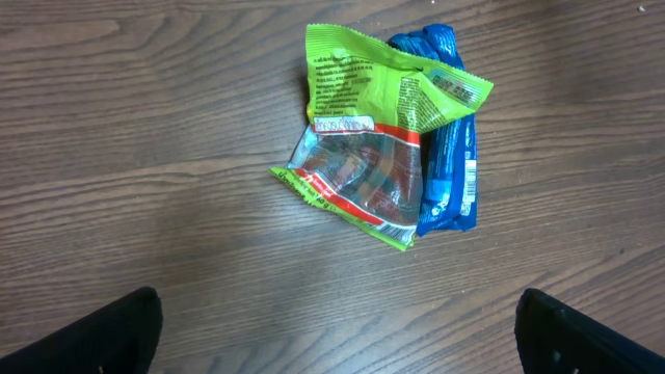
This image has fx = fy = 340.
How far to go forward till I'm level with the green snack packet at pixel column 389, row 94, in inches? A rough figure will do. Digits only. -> 7
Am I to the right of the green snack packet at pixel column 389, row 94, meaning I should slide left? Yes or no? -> no
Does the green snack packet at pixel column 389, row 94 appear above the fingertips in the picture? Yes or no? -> yes
